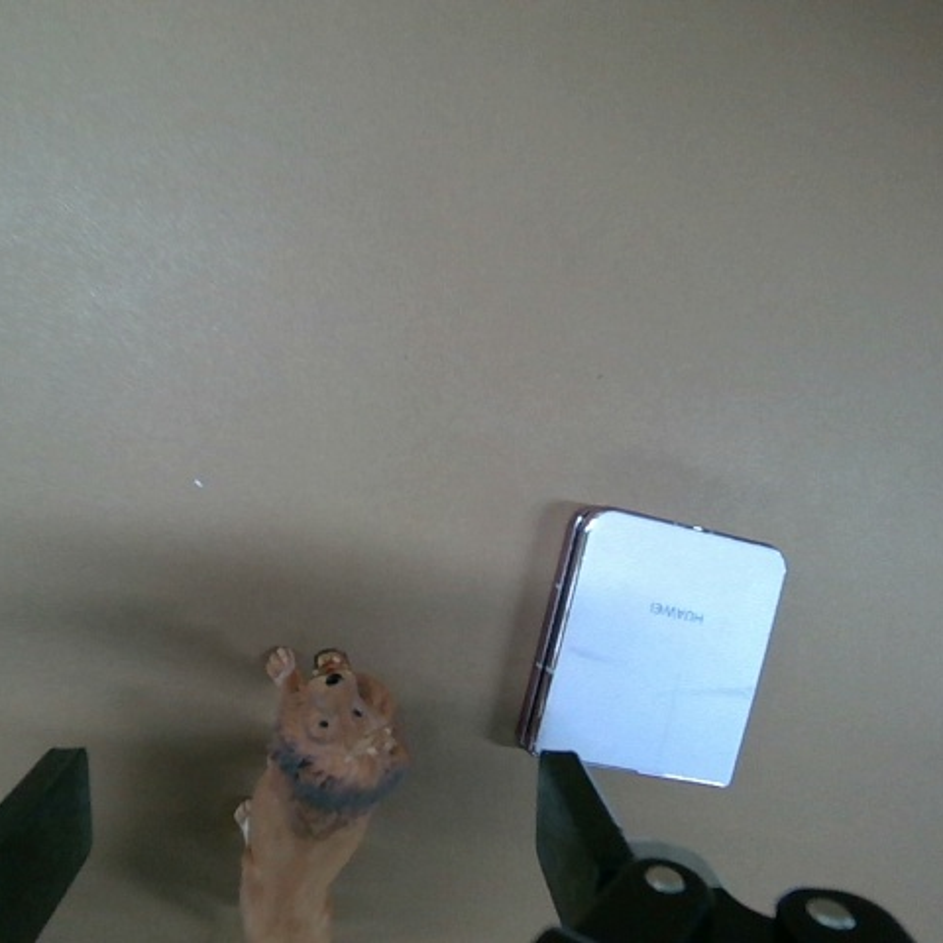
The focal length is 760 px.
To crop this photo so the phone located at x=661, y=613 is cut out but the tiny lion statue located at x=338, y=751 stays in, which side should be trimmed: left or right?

right

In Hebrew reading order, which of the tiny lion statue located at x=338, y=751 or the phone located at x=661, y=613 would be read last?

the tiny lion statue

